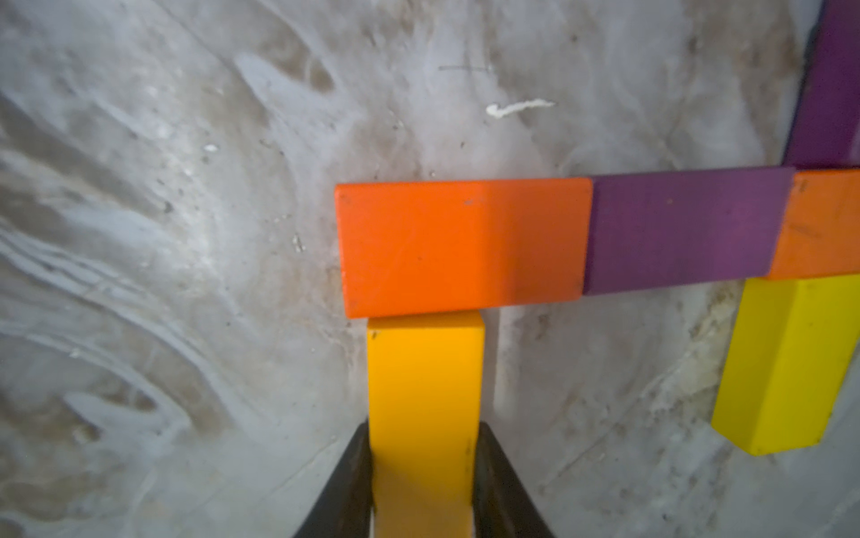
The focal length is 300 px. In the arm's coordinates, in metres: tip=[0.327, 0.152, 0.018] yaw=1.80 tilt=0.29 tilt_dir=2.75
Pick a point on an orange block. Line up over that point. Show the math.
Orange block: at (455, 245)
Spot straight below the gripper: (425, 439)
Gap right in the image ≈ 0.005 m
Gap up in the image ≈ 0.060 m
Image right, in the arm's axes = (cos(yaw), sin(yaw)) = (cos(1.80), sin(1.80)) = (-0.227, 0.974)
Image up, in the arm's axes = (-sin(yaw), cos(yaw)) = (-0.974, -0.227)
Move = gap right · image right + gap up · image up = 0.005 · (-0.227, 0.974) + 0.060 · (-0.974, -0.227) = (-0.060, -0.009) m
New position = tip + move = (0.327, 0.152) + (-0.060, -0.009) = (0.267, 0.143) m
Distance to move = √((-0.060)² + (-0.009)²) = 0.061 m
Already lined up (within 0.02 m)? 0.061 ≥ 0.02, so no
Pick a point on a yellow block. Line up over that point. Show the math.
Yellow block: at (425, 352)
Spot straight below the gripper: (425, 439)
Gap right in the image ≈ -0.002 m
Gap up in the image ≈ 0.034 m
Image right, in the arm's axes = (cos(yaw), sin(yaw)) = (cos(1.80), sin(1.80)) = (-0.227, 0.974)
Image up, in the arm's axes = (-sin(yaw), cos(yaw)) = (-0.974, -0.227)
Move = gap right · image right + gap up · image up = -0.002 · (-0.227, 0.974) + 0.034 · (-0.974, -0.227) = (-0.033, -0.010) m
New position = tip + move = (0.327, 0.152) + (-0.033, -0.010) = (0.294, 0.142) m
Distance to move = √((-0.033)² + (-0.010)²) = 0.034 m
Already lined up (within 0.02 m)? 0.034 ≥ 0.02, so no
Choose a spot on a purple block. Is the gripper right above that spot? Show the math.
Purple block: at (679, 227)
Spot straight below the gripper: (425, 439)
Gap right in the image ≈ 0.064 m
Gap up in the image ≈ 0.062 m
Image right, in the arm's axes = (cos(yaw), sin(yaw)) = (cos(1.80), sin(1.80)) = (-0.227, 0.974)
Image up, in the arm's axes = (-sin(yaw), cos(yaw)) = (-0.974, -0.227)
Move = gap right · image right + gap up · image up = 0.064 · (-0.227, 0.974) + 0.062 · (-0.974, -0.227) = (-0.075, 0.048) m
New position = tip + move = (0.327, 0.152) + (-0.075, 0.048) = (0.252, 0.200) m
Distance to move = √((-0.075)² + 0.048²) = 0.089 m
Lined up (within 0.02 m)? 0.089 ≥ 0.02, so no
